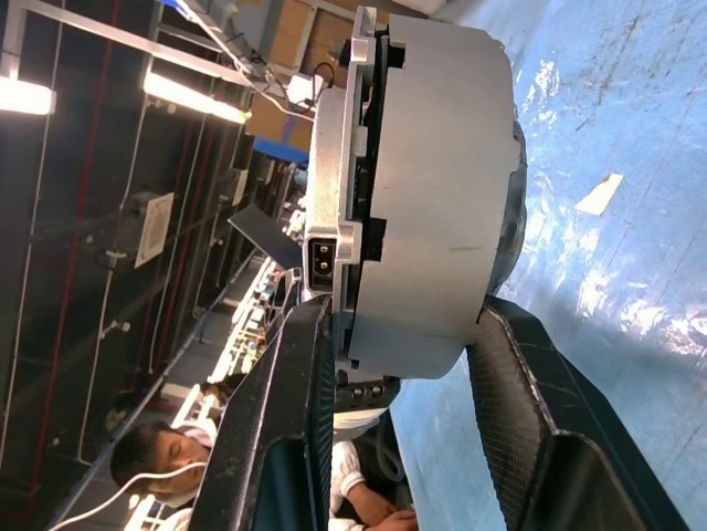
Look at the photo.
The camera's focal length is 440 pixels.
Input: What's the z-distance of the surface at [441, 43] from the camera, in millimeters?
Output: Roughly 87mm from the viewpoint.
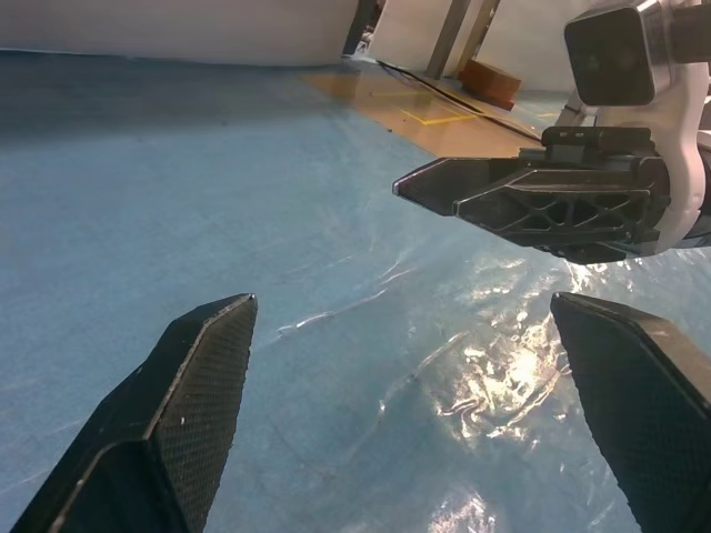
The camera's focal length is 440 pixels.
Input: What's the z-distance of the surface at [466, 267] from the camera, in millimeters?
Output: Roughly 347mm from the viewpoint.
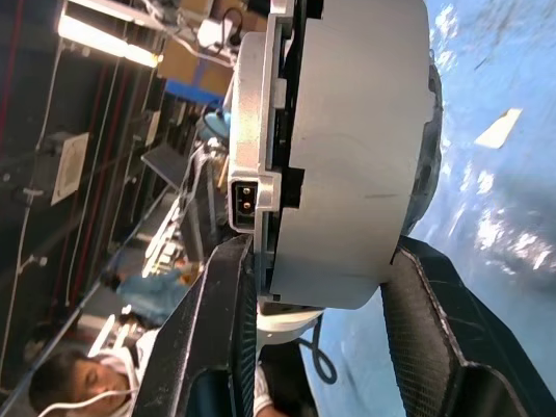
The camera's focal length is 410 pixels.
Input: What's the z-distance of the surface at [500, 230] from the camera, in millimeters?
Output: Roughly 221mm from the viewpoint.
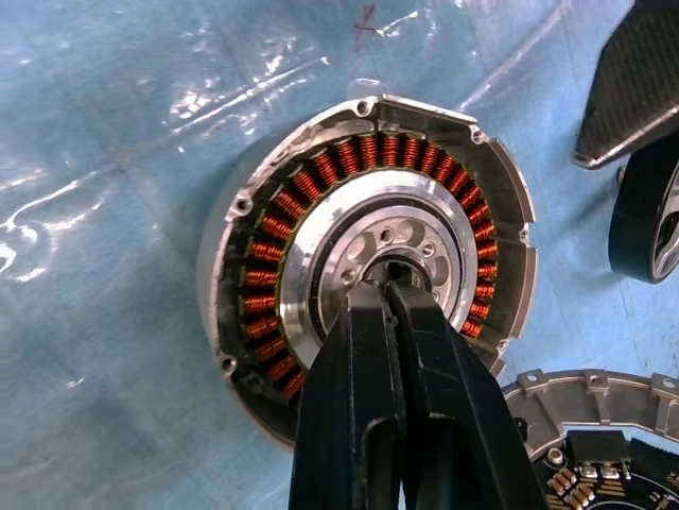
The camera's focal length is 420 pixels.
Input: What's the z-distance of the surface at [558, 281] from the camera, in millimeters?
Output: Roughly 177mm from the viewpoint.
